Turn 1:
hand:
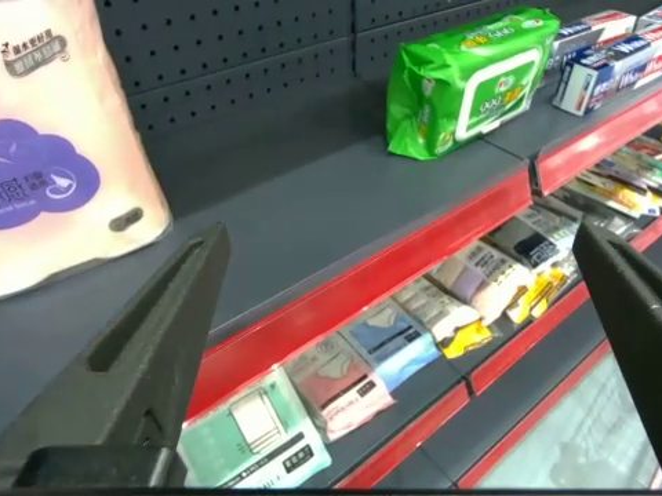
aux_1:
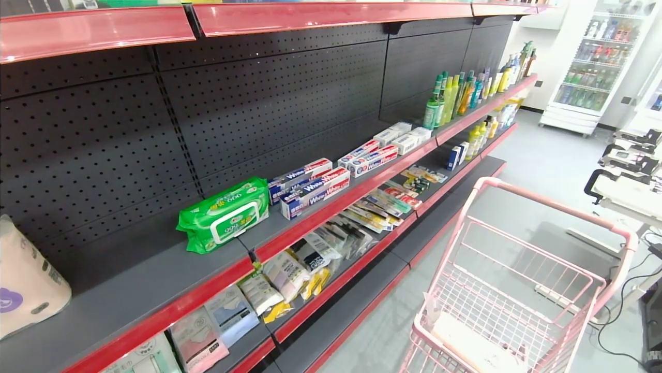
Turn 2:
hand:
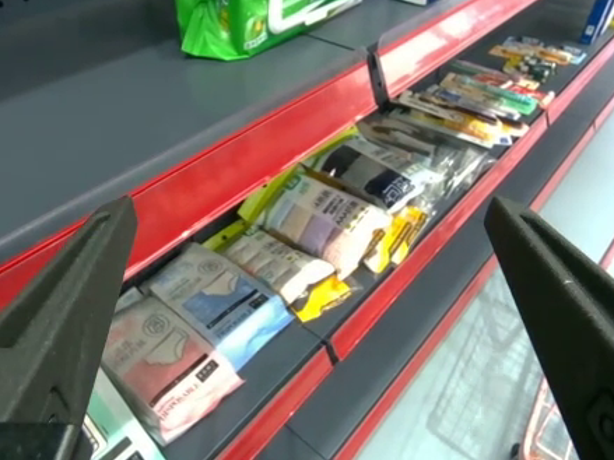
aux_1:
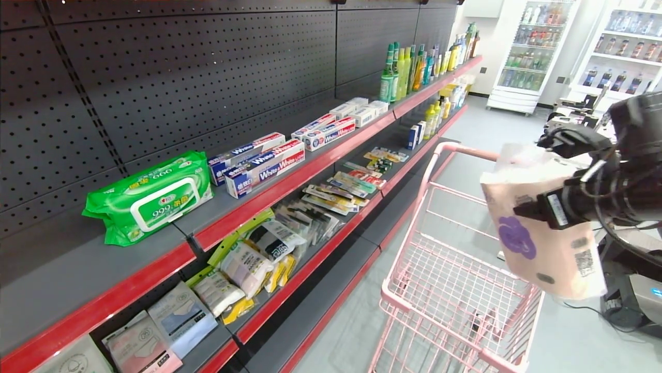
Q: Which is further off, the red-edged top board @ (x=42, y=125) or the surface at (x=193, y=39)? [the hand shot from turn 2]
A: Farther: the surface at (x=193, y=39)
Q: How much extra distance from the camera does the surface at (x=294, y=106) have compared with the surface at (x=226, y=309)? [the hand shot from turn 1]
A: 0.256 m behind.
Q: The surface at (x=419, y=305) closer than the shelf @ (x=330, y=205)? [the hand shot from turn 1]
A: no
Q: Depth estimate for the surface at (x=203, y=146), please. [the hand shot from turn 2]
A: That's 0.275 m.
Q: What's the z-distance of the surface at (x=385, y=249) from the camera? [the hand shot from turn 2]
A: Somewhere near 0.765 m.
